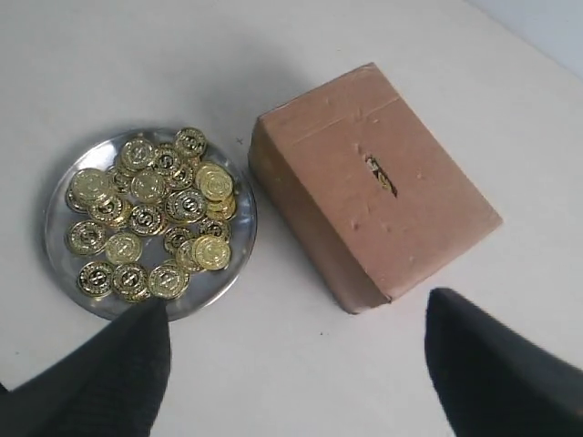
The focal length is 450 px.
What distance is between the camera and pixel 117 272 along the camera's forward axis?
43.3 centimetres

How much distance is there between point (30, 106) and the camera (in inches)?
19.11

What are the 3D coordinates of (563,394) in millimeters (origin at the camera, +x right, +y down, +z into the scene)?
(42, 30, 69)

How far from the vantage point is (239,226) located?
1.529ft

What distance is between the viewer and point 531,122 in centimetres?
56.8

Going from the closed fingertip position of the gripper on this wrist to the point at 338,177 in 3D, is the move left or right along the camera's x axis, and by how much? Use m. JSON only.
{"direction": "right", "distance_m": 0.040}

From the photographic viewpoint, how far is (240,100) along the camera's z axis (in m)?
0.523

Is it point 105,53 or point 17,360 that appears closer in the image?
point 17,360

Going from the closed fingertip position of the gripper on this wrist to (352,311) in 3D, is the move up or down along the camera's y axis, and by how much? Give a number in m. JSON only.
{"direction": "down", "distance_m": 0.074}

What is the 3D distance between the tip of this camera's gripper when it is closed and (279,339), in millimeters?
331

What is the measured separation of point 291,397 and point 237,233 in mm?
165

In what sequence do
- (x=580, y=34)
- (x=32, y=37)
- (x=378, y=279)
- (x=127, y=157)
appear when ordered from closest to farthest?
(x=378, y=279) → (x=127, y=157) → (x=32, y=37) → (x=580, y=34)

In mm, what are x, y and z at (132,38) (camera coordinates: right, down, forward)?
(-185, -191, 531)

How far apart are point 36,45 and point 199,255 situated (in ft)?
1.013

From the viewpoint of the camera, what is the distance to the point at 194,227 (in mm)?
463

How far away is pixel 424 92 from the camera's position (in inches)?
22.17

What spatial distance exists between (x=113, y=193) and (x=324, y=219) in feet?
0.737

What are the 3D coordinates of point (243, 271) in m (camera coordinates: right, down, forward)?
(-0.047, 0.072, 0.455)

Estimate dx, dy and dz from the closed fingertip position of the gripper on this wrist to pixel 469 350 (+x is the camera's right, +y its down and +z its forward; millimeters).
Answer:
(36, -3, -26)

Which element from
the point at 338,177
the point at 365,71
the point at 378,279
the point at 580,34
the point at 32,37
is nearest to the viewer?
the point at 378,279

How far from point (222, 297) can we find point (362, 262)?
0.156m

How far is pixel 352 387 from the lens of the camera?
0.428 metres

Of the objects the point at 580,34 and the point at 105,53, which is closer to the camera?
the point at 105,53

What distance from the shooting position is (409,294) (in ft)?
1.530

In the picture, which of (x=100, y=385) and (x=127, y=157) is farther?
(x=127, y=157)

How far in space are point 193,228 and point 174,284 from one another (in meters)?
0.061

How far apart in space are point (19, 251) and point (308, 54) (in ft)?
1.264
